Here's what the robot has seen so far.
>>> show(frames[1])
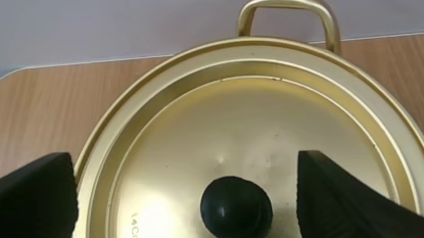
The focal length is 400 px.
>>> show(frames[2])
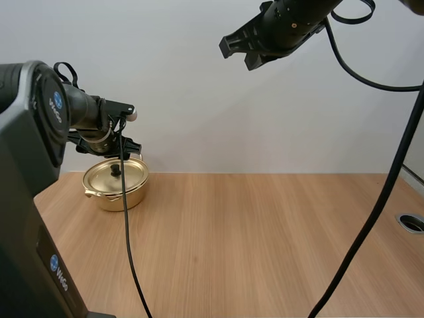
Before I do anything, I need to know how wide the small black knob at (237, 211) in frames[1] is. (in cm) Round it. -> I'd estimate 3 centimeters.
